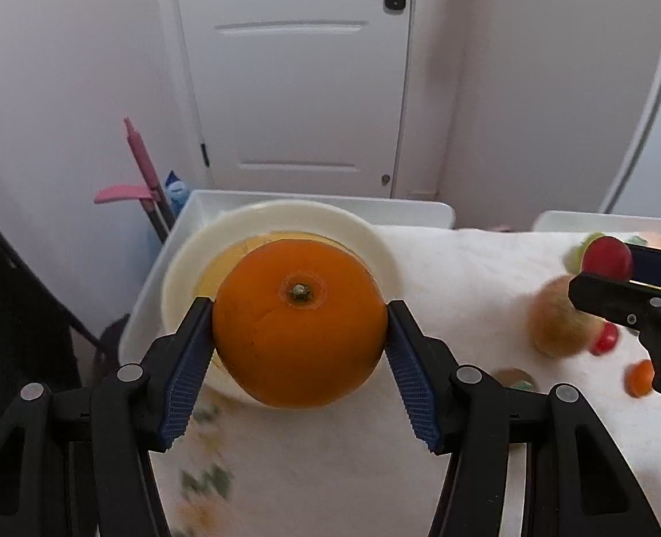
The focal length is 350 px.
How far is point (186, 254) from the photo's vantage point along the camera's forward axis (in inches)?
11.34

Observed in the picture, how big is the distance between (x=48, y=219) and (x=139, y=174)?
1.336ft

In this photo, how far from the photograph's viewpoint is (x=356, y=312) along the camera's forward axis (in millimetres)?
99

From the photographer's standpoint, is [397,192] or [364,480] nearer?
[364,480]

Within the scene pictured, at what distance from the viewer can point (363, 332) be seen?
0.326 ft

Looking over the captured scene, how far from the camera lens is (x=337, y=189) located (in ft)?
4.611

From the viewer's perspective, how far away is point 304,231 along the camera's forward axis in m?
0.340

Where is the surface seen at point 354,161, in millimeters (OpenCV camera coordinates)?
(92, -401, 1293)

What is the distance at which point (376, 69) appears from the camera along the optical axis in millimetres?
997

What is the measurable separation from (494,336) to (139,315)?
0.292 metres

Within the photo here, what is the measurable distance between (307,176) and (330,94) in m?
0.368

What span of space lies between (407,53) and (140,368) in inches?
45.25

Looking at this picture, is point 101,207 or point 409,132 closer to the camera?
point 101,207

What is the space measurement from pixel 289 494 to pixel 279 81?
1147mm

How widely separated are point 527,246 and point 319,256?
1.072 ft

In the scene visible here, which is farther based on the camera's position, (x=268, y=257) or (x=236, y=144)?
(x=236, y=144)

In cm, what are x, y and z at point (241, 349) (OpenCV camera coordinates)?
(-2.4, 2.3, 9.3)

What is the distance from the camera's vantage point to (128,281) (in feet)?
3.043

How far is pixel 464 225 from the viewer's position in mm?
1087

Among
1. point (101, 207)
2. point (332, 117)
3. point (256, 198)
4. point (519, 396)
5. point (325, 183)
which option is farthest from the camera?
point (325, 183)

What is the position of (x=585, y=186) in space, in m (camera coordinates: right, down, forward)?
(0.415, -0.112, 0.451)

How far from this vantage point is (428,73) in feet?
3.247

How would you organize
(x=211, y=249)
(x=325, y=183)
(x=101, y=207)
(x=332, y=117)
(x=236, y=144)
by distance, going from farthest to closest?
(x=325, y=183) → (x=236, y=144) → (x=332, y=117) → (x=101, y=207) → (x=211, y=249)
